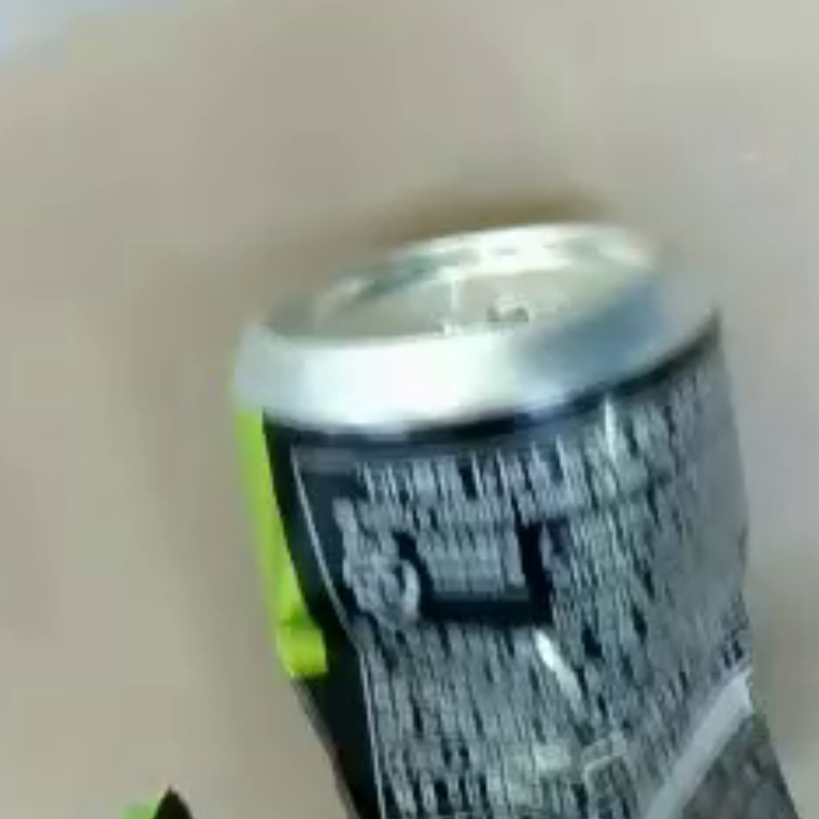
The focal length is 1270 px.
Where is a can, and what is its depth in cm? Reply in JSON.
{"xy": [530, 768], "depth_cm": 12.8}
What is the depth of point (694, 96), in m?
0.152
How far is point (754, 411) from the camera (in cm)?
16.7
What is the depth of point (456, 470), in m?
0.117
